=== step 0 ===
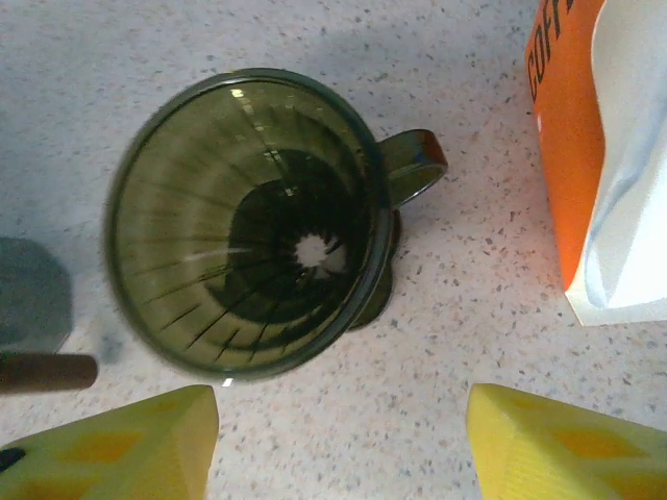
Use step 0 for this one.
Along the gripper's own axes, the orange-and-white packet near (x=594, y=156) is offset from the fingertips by 7 cm to the right, 5 cm up and 5 cm forward.
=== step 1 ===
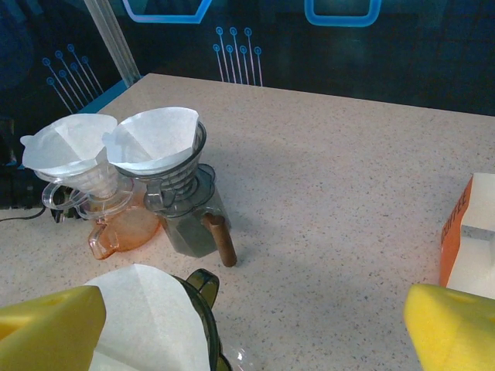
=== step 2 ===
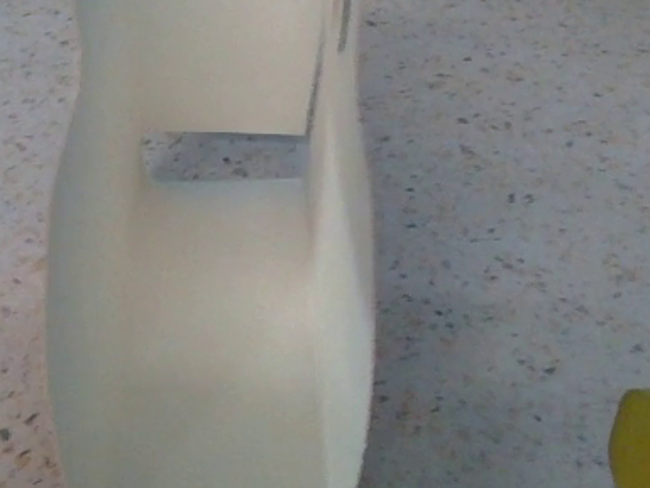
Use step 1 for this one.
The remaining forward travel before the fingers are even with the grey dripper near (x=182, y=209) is 23 cm.
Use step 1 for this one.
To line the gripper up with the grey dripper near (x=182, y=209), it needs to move 8 cm to the left.
